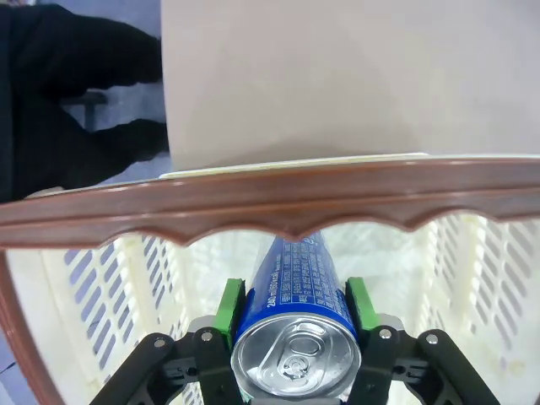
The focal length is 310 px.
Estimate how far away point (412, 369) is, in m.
0.086
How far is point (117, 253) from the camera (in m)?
0.183
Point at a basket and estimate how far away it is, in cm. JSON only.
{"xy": [460, 276], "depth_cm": 18.8}
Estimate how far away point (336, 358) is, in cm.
9.8
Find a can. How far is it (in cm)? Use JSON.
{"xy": [297, 350], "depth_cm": 9.9}
